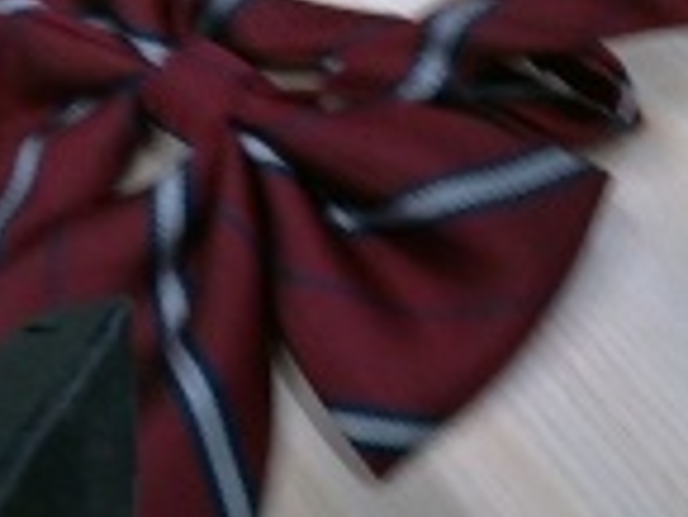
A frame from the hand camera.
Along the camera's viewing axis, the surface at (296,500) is 156mm out.
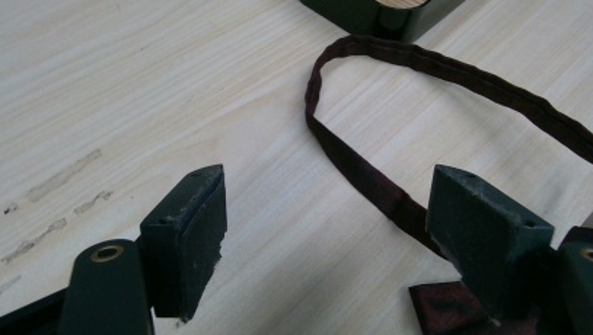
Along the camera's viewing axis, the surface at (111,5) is 228mm out.
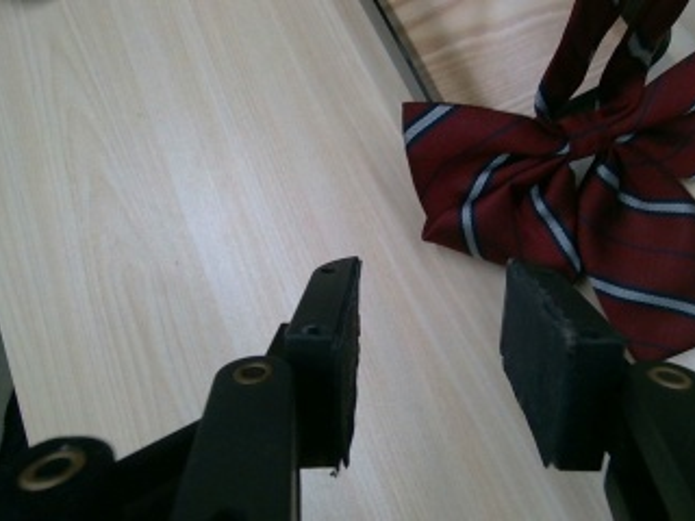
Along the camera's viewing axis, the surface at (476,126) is 165mm out.
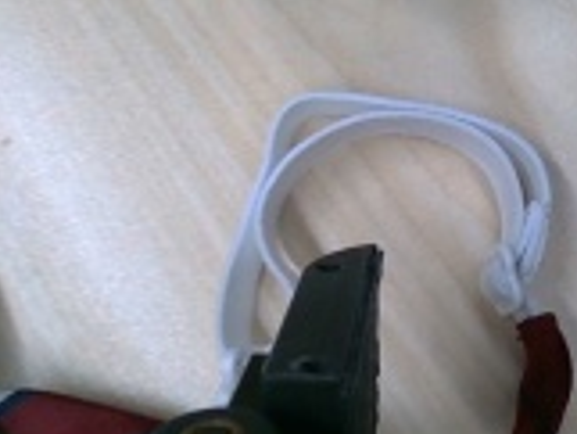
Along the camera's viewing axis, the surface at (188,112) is 153mm out.
